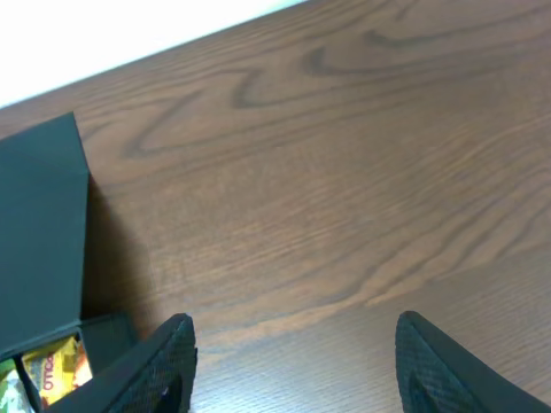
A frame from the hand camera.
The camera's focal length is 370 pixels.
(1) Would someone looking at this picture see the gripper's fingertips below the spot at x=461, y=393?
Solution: no
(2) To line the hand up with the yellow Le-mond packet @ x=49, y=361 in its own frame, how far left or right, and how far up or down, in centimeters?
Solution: 23.3 cm to the left, then 21.5 cm down
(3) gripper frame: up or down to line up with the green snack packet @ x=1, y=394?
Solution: down
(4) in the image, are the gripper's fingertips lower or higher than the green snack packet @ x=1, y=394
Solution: higher
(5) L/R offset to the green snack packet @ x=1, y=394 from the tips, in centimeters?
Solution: 27.8 cm to the left
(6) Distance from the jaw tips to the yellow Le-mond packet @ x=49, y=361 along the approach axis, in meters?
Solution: approx. 0.187 m
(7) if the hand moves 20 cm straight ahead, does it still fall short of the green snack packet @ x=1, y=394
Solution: no
